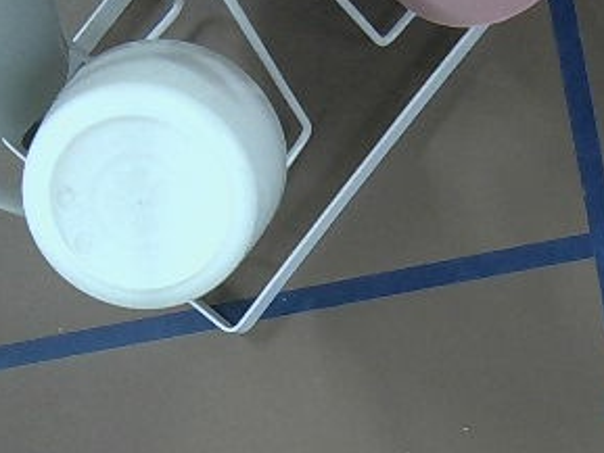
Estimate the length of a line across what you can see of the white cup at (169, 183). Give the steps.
True size ≈ 5.7 cm
Edges: (51, 113), (259, 237)
Size in the image = sqrt((259 - 51)^2 + (237 - 113)^2) = 242 px
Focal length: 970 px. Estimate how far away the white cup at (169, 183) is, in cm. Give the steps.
Distance from the camera = focal length * true size / size in the image = 970 * 5.7 / 242 = 22.8 cm
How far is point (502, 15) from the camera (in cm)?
32.5
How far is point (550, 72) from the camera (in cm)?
38.4
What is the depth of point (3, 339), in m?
0.41
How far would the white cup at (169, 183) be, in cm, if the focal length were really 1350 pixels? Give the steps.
Distance from the camera = focal length * true size / size in the image = 1350 * 5.7 / 242 = 31.8 cm
